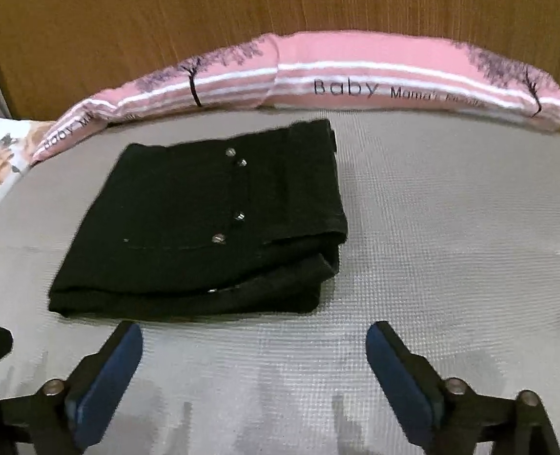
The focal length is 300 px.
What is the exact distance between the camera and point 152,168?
31.7cm

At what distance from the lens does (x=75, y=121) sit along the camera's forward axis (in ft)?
1.577

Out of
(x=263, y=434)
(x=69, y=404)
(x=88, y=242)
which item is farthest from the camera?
(x=88, y=242)

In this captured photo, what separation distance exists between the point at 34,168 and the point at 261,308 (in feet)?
2.008

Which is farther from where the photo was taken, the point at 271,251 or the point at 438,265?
the point at 438,265

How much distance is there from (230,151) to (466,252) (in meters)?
0.253

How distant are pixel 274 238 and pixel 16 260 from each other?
37.1 centimetres

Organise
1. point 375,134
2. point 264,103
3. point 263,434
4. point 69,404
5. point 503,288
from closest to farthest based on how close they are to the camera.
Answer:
1. point 69,404
2. point 263,434
3. point 503,288
4. point 375,134
5. point 264,103

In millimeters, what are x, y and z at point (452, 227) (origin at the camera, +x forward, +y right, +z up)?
(262, 169, 2)

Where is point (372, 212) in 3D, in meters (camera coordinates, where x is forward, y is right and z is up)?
(0.286, 0.091, 0.015)

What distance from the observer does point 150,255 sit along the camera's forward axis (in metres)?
0.238

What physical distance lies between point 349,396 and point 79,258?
0.860 ft

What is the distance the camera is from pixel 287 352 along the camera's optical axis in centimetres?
20.1

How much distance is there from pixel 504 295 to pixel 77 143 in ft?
2.412

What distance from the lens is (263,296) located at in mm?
200

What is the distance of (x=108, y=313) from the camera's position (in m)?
0.232

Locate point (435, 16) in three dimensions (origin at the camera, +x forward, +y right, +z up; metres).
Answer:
(0.427, 0.315, 0.414)

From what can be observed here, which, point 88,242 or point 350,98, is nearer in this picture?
point 88,242

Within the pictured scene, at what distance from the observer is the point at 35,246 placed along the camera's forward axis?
311mm

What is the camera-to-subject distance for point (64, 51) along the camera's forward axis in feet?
1.853

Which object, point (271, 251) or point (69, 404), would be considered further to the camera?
point (271, 251)

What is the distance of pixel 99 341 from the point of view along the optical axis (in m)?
0.214

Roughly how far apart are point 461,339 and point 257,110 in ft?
1.396
